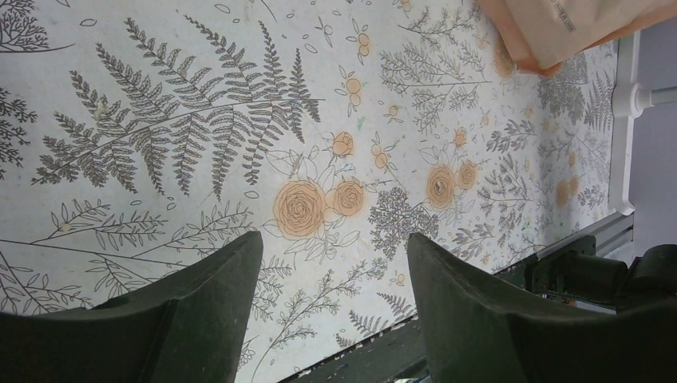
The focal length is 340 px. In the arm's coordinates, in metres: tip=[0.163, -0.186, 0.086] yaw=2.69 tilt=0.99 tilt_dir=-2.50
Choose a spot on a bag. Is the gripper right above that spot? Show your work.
Bag: at (548, 28)
Where the gripper would land: (262, 220)
Error right in the image ≈ 0.270 m
Error up in the image ≈ 0.173 m
Image right, in the arm's axes = (cos(yaw), sin(yaw)) = (cos(2.69), sin(2.69)) = (-0.900, 0.436)
Image up, in the arm's axes = (-sin(yaw), cos(yaw)) = (-0.436, -0.900)
Move = error right * image right + error up * image up = 0.270 * (-0.900, 0.436) + 0.173 * (-0.436, -0.900) = (-0.318, -0.038) m
New position = tip + move = (0.163, -0.186) + (-0.318, -0.038) = (-0.155, -0.224) m
Length of the move = sqrt((-0.318)^2 + (-0.038)^2) = 0.320 m
Lined up (within 0.02 m)? 0.320 >= 0.02, so no
